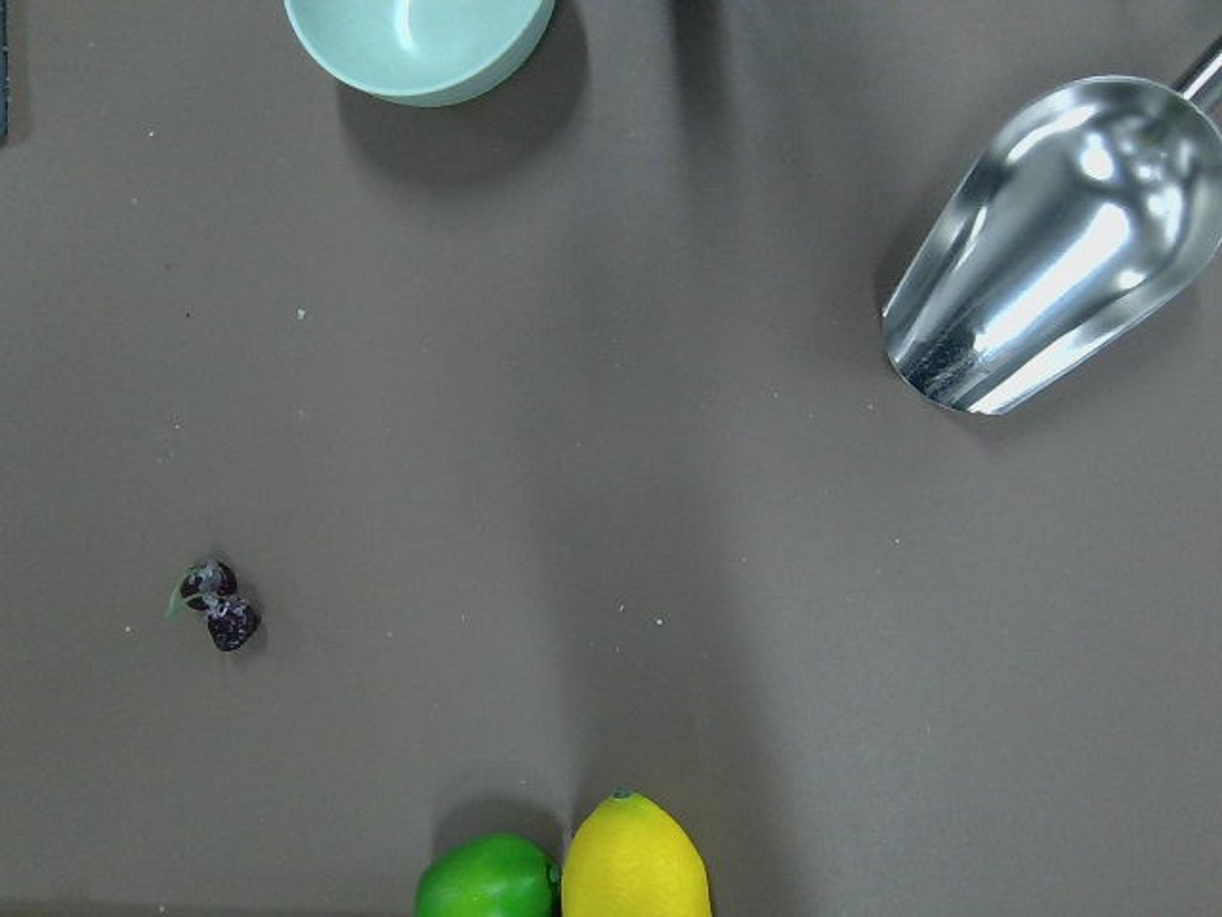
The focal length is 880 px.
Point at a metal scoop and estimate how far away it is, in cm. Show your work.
Pixel: (1051, 247)
Edges: (1005, 127), (1140, 324)
Size in the image = √((1140 - 1005)² + (324 - 127)²) = 239 px
True size ≈ 9.9 cm
Depth = focal length · true size / size in the image = 880 · 9.9 / 239 = 36.5 cm
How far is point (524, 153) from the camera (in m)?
0.44
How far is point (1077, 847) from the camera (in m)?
0.39
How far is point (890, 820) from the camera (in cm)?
40.6
